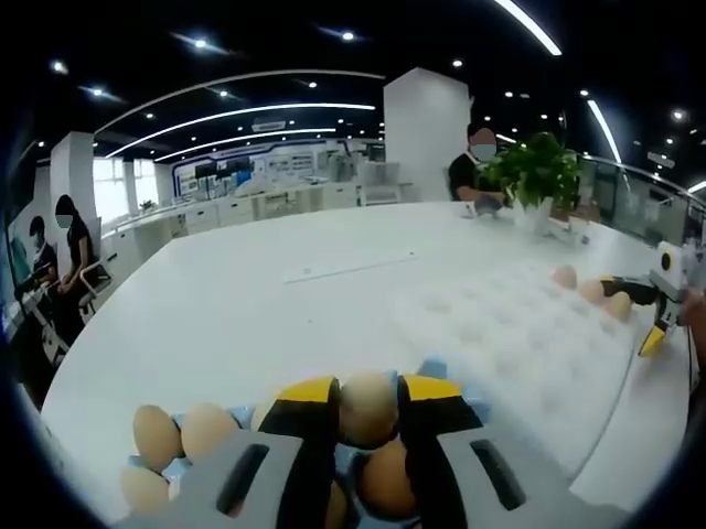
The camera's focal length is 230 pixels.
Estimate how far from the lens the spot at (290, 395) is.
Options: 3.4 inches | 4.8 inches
3.4 inches
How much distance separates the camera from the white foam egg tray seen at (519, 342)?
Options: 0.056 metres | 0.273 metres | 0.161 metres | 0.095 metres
0.161 metres
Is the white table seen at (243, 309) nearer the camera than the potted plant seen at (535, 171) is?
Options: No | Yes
Yes
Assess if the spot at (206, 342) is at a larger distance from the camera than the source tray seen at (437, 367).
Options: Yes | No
Yes
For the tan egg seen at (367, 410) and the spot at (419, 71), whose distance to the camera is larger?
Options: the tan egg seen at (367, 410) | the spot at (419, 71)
the spot at (419, 71)
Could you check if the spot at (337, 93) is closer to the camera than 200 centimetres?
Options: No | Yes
No
